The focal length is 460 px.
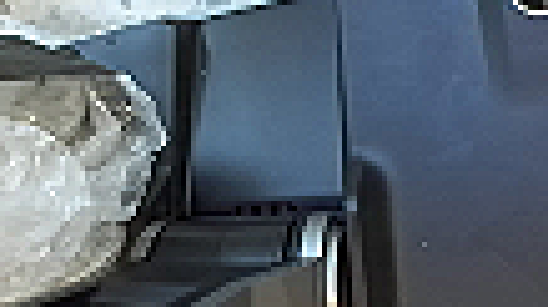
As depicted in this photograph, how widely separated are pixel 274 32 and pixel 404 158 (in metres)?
0.200

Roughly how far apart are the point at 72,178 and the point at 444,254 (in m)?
0.289

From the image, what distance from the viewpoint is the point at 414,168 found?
387mm

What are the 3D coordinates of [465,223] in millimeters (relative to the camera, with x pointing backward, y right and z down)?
(-371, 154, 57)

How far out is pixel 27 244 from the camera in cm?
28.2

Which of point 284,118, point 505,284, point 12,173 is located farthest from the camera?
point 284,118

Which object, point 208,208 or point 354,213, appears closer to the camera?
point 354,213

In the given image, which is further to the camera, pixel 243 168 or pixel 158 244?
pixel 243 168

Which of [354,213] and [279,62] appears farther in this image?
[279,62]

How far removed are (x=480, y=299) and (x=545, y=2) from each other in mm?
247

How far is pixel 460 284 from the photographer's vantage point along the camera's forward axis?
14.47 inches

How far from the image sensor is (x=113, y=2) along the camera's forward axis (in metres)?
0.890

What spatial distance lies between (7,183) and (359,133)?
276 mm

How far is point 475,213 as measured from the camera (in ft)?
1.217

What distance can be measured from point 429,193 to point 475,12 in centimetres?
16.1

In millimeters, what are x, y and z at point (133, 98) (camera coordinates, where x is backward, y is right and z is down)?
(-408, -127, -50)

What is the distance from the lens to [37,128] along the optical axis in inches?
11.05

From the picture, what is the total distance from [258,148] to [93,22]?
2.013 feet

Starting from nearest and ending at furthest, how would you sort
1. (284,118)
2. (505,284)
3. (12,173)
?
(12,173) → (505,284) → (284,118)

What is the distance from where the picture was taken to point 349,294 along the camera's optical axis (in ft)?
1.241

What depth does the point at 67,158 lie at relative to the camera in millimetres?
299

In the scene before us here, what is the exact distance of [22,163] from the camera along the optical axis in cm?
26.8

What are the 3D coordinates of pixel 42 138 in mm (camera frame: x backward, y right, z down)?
(-279, -144, -9)
